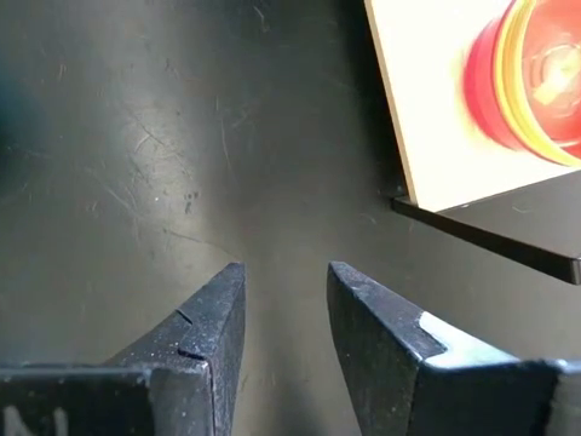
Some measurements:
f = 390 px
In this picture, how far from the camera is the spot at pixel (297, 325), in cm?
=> Estimated at 34.2 cm.
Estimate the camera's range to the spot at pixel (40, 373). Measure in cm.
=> The depth is 3.3 cm.
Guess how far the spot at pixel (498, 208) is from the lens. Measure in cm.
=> 34.7 cm or so.
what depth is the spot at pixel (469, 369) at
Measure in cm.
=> 5.3 cm, roughly.
